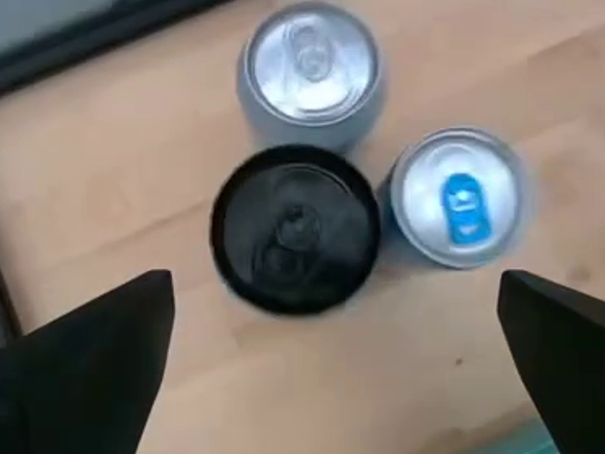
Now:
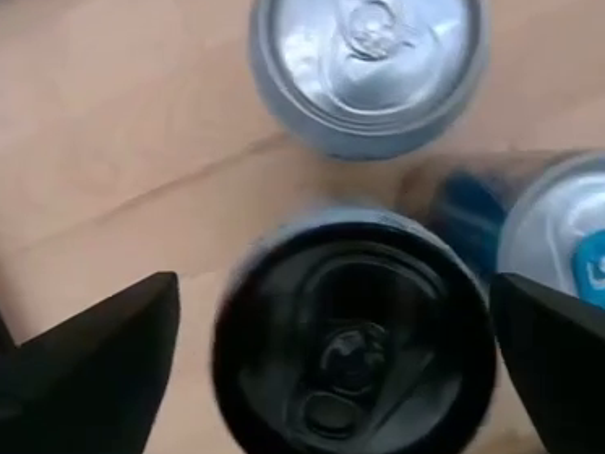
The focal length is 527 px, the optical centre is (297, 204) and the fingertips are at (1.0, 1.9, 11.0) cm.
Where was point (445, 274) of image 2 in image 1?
[349, 184]
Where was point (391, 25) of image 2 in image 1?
[324, 61]
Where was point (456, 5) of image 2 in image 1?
[364, 54]
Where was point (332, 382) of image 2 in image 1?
[282, 243]
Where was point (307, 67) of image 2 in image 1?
[274, 87]
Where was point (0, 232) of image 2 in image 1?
[29, 256]
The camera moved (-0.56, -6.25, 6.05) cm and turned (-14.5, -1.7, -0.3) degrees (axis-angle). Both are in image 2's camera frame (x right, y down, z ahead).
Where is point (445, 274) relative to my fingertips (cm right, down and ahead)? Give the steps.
Match in image 1: (349, 184)
Lens distortion: small
Corrected for the turn = (349, 184) rotated by (14.5, 1.7, 0.3) degrees = (368, 46)
Shift in y = 46 - 274 = -228 px
Pixels from centre = 46 - 204 = -158 px
Depth = (focal length * move down - pixels from centre * move ahead) / shift = (527 * (-6.25) - (-158) * 6.05) / (-228) = (-3293.75 - (-955.9)) / (-228) = -2337.85 / (-228) = 10.3 cm
Right of the camera = (x - centre x) * depth / focal length = (445 - 297) * 10.3 / 527 = 2.9 cm
Down from the camera = (y - centre y) * depth / focal length = (274 - 204) * 10.3 / 527 = 1.4 cm
Offset = (right, down, depth) - fingertips = (2.9, 1.4, 10.3) - (1.0, 1.9, 11.0) = (1.9, -0.5, -0.7) cm
Between the fingers? yes
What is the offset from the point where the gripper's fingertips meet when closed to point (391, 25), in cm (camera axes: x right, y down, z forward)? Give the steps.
Match in image 1: (324, 61)
Lens distortion: small
Corrected for the turn = (324, 61) rotated by (14.5, 1.7, 0.3) degrees = (345, -97)
Shift in y = -97 - 25 = -122 px
Pixels from centre = -97 - 204 = -301 px
Depth = (focal length * move down - pixels from centre * move ahead) / shift = (527 * (-6.25) - (-301) * 6.05) / (-122) = (-3293.75 - (-1821.05)) / (-122) = -1472.7 / (-122) = 12.1 cm
Right of the camera = (x - centre x) * depth / focal length = (391 - 297) * 12.1 / 527 = 2.2 cm
Down from the camera = (y - centre y) * depth / focal length = (25 - 204) * 12.1 / 527 = -4.1 cm
Offset = (right, down, depth) - fingertips = (2.2, -4.1, 12.1) - (1.0, 1.9, 11.0) = (1.2, -6.0, 1.1) cm
Between the fingers? no
